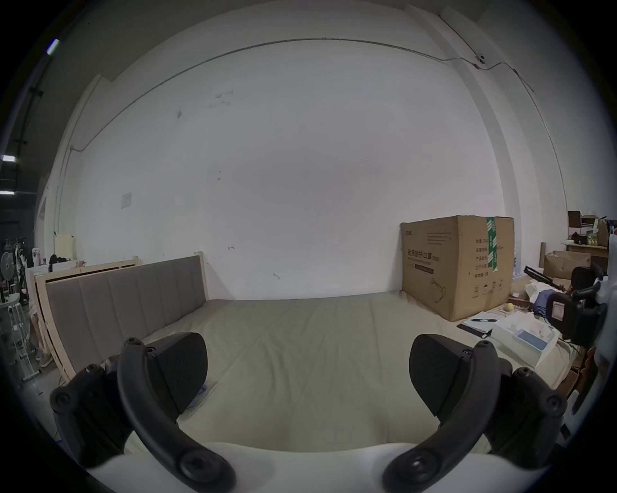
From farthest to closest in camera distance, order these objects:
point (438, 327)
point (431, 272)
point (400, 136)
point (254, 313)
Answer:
point (400, 136), point (254, 313), point (431, 272), point (438, 327)

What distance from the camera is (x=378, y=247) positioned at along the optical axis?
125.1cm

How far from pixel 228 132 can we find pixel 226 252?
3.283ft

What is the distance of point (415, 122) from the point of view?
1.179 m

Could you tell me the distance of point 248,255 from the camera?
1.284 metres

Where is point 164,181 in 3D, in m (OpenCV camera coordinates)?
(-1.346, -0.612, 1.275)

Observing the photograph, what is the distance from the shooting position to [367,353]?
0.560m

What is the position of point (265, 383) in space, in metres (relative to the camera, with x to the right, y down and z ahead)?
(-0.131, 0.409, 0.438)

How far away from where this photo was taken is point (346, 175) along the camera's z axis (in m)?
1.231

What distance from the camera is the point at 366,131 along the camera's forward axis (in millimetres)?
1203

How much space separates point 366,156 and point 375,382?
1365 mm

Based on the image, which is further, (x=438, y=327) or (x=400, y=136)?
(x=400, y=136)

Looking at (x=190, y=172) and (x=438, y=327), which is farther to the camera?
(x=190, y=172)

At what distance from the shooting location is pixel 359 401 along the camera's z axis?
0.345 metres

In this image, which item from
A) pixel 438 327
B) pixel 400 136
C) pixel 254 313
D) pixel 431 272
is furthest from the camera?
pixel 400 136

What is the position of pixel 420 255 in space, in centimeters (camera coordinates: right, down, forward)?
(67.7, 5.1, 98.1)

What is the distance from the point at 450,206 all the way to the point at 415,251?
648 mm

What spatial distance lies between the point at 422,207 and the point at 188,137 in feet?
6.930

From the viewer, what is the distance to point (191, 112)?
1.233 m

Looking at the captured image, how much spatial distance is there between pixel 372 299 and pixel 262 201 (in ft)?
3.343

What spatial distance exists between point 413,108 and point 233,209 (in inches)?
71.53

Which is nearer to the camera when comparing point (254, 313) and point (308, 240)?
point (254, 313)

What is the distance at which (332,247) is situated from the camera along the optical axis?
1.262 metres
